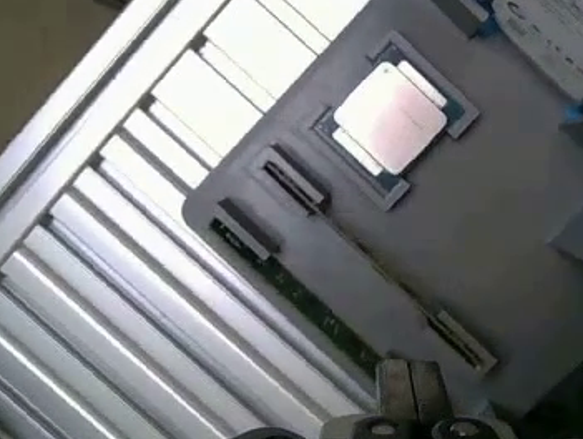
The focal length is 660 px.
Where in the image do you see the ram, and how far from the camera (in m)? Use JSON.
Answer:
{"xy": [308, 296], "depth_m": 0.315}

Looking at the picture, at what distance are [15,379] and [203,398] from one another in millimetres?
100

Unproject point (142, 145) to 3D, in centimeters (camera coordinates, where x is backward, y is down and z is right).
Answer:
(-33.9, -3.8, -7.5)

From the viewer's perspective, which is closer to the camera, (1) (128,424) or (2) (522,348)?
(2) (522,348)

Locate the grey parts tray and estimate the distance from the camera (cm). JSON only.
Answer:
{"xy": [540, 160], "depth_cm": 30.5}

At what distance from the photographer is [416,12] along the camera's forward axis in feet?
1.005

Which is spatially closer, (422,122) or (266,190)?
(422,122)

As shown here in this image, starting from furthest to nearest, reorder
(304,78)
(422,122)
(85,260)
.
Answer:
(85,260), (304,78), (422,122)

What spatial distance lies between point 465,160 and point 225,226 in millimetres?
119

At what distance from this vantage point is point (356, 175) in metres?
0.306

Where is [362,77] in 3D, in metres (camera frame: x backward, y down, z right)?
(-0.310, -0.068, 0.034)

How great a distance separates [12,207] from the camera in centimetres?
35.4

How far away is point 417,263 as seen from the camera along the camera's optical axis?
0.317 m

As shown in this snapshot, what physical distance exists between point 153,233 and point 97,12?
3.292 ft

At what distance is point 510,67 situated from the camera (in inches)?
11.91

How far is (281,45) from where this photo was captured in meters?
0.324

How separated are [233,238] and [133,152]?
7.7 centimetres

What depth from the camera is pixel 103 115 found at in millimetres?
340

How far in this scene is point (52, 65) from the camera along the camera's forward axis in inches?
48.96
